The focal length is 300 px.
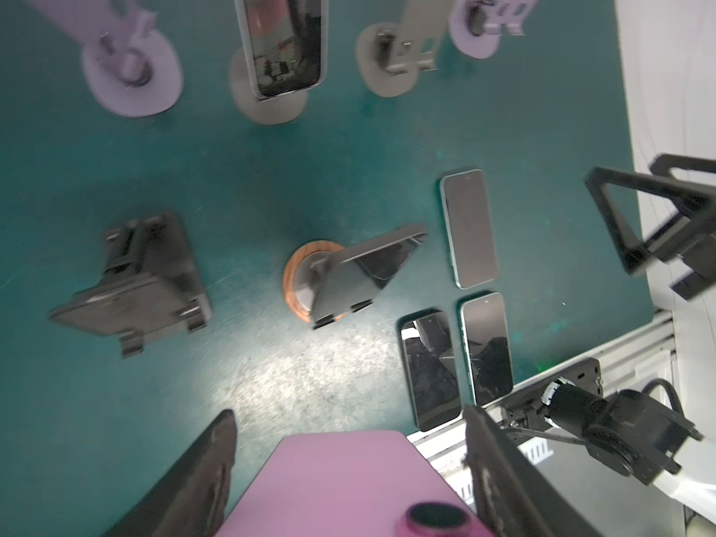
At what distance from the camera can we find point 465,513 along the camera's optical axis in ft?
0.247

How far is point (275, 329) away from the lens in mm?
348

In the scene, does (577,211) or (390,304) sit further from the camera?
(577,211)

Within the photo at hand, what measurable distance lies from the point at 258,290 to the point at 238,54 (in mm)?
240

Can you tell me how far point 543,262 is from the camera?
0.482 metres

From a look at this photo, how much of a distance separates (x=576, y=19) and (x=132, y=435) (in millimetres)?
796

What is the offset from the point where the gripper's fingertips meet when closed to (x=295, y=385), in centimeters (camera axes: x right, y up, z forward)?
(-7.0, -8.2, 26.5)

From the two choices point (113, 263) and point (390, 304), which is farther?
point (390, 304)

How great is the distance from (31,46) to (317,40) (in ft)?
0.856

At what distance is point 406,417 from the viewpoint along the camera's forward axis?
0.417 m

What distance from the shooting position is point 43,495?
283 mm

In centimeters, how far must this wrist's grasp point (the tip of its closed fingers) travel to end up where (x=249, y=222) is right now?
27.9

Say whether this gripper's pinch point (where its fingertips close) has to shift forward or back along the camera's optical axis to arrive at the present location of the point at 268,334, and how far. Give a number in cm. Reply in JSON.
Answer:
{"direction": "forward", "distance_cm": 25.0}

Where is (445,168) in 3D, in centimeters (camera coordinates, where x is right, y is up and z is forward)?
(11.7, 12.8, 41.2)

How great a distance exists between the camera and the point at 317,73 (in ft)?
0.931

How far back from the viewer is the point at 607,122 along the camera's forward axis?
51.3cm

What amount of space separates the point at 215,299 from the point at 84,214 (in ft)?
0.465

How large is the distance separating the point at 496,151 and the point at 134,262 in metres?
0.453

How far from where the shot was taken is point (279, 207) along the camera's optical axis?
34.0cm

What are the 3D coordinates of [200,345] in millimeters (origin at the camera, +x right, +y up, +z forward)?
(-171, -77, 321)

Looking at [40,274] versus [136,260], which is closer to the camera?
[136,260]

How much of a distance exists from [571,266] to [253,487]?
1.843 feet

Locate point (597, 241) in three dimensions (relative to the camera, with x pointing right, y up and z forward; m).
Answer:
(0.398, 0.043, 0.521)

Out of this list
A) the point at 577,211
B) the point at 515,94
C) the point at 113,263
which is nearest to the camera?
the point at 113,263

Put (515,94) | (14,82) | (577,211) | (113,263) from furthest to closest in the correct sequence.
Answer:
1. (577,211)
2. (515,94)
3. (14,82)
4. (113,263)

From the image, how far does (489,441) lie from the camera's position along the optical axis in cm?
8.3

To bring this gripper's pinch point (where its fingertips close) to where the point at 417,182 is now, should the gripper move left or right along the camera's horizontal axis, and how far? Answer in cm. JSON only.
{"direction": "right", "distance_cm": 8.2}
